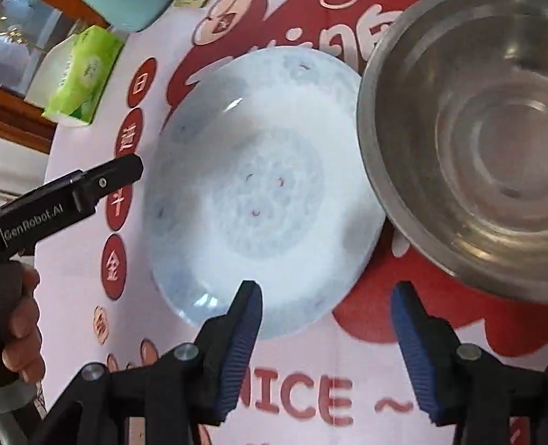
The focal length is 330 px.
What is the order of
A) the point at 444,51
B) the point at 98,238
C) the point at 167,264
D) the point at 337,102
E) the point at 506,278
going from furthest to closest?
the point at 98,238, the point at 167,264, the point at 337,102, the point at 444,51, the point at 506,278

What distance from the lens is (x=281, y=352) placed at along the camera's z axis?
0.617 ft

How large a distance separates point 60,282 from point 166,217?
0.277 metres

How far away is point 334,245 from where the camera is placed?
0.556ft

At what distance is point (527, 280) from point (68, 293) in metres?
0.453

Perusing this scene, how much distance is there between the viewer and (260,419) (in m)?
0.189

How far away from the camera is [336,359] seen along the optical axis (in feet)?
0.554

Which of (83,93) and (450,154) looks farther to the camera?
(83,93)

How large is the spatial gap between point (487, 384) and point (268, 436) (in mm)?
171

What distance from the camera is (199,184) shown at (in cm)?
23.1

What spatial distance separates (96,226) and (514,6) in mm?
401

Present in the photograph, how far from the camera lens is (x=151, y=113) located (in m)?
0.303

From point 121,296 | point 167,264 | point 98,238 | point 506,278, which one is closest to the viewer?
point 506,278

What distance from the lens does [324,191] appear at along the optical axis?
17.9 cm

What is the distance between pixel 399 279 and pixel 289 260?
61mm

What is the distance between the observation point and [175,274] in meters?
0.214

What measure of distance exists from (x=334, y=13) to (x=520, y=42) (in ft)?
0.461

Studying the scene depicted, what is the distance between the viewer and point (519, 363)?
0.117 meters

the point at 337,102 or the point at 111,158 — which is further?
the point at 111,158

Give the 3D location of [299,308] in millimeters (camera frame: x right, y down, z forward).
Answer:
(12, 44, 164)

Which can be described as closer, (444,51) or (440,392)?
(440,392)

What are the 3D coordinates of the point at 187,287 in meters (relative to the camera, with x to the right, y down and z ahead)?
(-0.057, 0.043, 0.208)

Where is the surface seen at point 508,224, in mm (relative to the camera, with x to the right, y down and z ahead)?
(109, 3, 127)
